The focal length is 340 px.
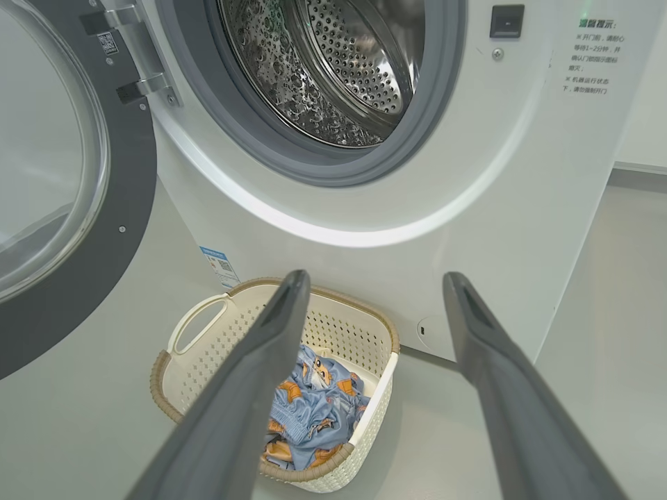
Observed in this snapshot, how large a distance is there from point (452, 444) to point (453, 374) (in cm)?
9.9

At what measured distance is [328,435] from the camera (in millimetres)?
379

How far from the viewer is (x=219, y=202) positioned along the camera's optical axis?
1.615 ft

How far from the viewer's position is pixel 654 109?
2.088ft

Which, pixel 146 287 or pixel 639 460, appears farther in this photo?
pixel 146 287

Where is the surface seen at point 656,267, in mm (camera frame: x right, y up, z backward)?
(602, -33, -582)

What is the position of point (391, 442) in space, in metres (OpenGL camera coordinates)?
(0.076, -0.253, -0.446)

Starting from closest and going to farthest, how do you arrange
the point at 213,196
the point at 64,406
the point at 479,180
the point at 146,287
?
the point at 479,180
the point at 213,196
the point at 64,406
the point at 146,287

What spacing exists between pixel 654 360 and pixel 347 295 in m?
0.463

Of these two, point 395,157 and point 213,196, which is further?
point 213,196

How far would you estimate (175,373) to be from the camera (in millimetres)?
449

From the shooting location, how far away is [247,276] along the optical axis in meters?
0.600

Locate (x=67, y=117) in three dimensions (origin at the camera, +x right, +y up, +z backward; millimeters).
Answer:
(-222, 111, -296)

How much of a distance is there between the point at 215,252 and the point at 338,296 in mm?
248

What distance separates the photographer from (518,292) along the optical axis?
1.134 feet

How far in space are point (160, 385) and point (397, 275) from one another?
12.00 inches

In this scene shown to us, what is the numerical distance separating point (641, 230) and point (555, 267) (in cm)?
56.1

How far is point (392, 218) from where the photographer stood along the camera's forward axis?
37.8 centimetres

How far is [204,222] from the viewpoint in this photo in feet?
1.799

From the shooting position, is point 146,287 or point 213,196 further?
point 146,287

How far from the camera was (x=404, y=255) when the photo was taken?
38.9 centimetres

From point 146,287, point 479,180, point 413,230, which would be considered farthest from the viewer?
point 146,287

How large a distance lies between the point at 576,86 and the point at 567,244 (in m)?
0.135
